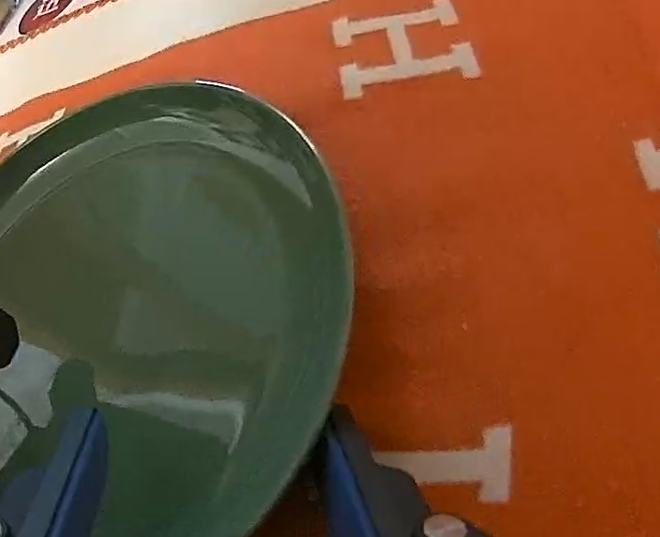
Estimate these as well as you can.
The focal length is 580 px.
**Question:** From the surface at (370, 436), how far is the surface at (114, 469)? Tell me briefly.
**Answer:** roughly 7 cm

**Question:** Which one is farther, camera-wise: the surface at (370, 436) or the surface at (487, 98)? Answer in a sentence.
**Answer:** The surface at (487, 98) is farther.

**Question:** What depth would a depth sensor at the camera report for the surface at (420, 200)? Answer in a sentence.
**Answer:** It's 15 cm away.

